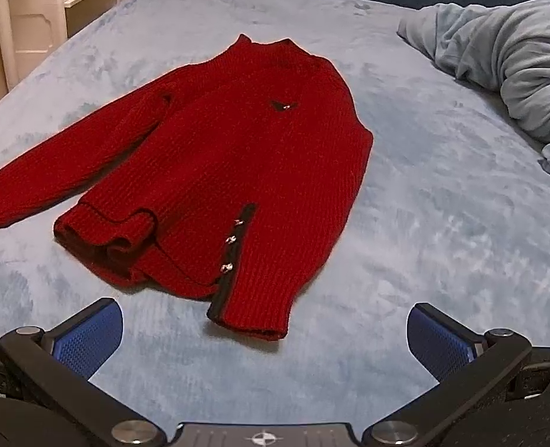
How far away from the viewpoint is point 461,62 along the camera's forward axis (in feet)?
3.03

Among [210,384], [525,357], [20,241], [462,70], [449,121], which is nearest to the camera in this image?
[525,357]

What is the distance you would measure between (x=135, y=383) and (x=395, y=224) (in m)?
0.36

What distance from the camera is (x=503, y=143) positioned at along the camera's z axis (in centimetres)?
74.8

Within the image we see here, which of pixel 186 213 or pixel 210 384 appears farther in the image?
pixel 186 213

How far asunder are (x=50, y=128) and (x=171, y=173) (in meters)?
0.26

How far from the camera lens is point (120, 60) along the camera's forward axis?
791mm

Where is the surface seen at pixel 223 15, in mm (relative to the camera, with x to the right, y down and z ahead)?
(-135, -550, 1075)

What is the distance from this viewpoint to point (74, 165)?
20.32 inches

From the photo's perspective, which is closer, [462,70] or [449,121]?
[449,121]

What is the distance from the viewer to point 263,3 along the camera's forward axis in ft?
3.92

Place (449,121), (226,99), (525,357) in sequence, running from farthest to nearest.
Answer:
1. (449,121)
2. (226,99)
3. (525,357)

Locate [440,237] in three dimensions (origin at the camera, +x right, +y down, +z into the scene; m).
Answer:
(0.211, 0.019, 0.536)

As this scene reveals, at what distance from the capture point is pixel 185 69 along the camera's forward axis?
0.74 meters

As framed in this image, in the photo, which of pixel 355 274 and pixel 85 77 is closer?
pixel 355 274

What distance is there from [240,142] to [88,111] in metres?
0.27

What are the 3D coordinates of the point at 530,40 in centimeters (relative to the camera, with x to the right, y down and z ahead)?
(50.4, -35.1, 70.5)

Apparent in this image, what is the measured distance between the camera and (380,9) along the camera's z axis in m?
1.29

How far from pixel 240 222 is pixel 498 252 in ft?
1.11

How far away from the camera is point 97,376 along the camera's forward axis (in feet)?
1.14

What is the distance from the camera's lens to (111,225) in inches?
16.23

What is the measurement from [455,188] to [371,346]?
322 millimetres

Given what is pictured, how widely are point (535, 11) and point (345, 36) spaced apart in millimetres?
509
